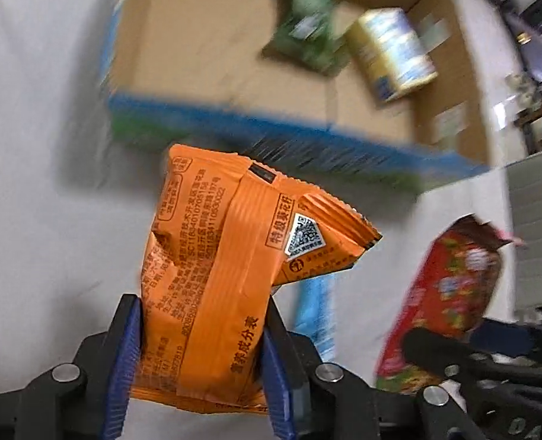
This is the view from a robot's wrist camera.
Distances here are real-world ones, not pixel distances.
**Question:** Quick check: how far is point x=325, y=203 from point x=94, y=242?
**Answer:** ~226 millimeters

**Question:** From the camera, how far is point x=325, y=203?
**Answer:** ~112 millimeters

**Question:** Who's farther from the camera here, point x=321, y=61 or point x=88, y=40?
**Answer:** point x=321, y=61

